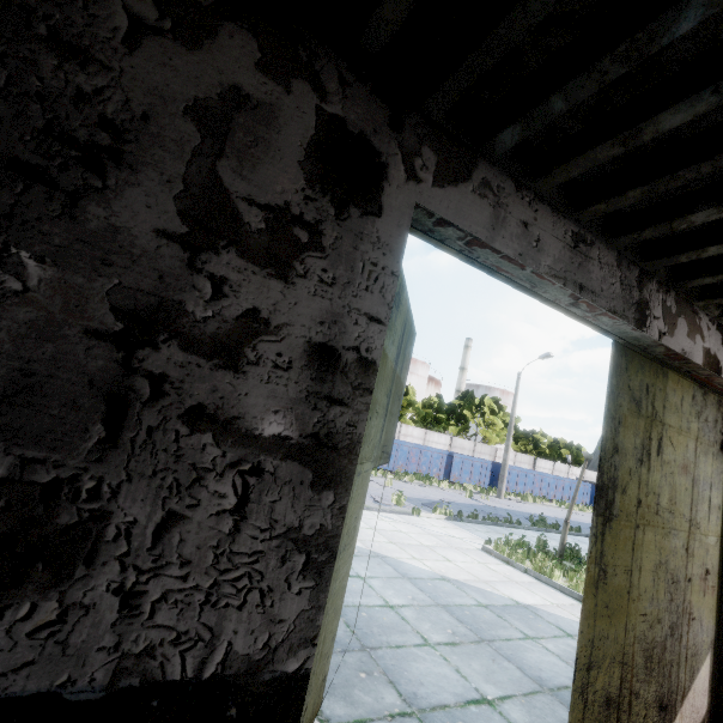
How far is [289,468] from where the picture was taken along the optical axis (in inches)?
77.1

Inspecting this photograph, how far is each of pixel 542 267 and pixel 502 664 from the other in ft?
16.8

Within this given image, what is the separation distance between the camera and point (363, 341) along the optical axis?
219 cm

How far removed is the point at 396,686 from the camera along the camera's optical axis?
4072mm

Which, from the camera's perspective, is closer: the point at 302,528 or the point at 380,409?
the point at 302,528

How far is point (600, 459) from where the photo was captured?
3665 millimetres

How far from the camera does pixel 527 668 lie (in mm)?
5037

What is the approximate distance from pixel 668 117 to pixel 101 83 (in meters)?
2.90

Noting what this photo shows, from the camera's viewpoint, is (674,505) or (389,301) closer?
(389,301)

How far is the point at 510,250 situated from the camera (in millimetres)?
2794

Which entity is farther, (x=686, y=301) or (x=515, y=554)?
(x=515, y=554)

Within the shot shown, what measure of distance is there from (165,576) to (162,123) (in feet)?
6.67

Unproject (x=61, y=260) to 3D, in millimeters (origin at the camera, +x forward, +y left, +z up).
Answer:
(1563, 1220, 412)

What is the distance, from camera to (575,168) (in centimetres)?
264

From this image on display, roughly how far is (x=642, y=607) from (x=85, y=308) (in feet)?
17.5

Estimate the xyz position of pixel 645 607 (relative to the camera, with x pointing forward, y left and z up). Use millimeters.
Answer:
(3896, -2895, -2503)

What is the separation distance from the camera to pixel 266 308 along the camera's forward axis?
76.5 inches

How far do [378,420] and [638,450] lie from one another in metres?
2.77

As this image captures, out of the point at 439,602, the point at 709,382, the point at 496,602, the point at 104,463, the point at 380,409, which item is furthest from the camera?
the point at 496,602

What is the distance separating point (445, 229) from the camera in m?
2.64

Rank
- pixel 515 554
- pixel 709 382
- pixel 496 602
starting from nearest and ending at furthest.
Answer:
1. pixel 709 382
2. pixel 496 602
3. pixel 515 554

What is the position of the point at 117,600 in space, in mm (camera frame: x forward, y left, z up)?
(1600, 1012, -993)

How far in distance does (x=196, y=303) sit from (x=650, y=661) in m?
5.40
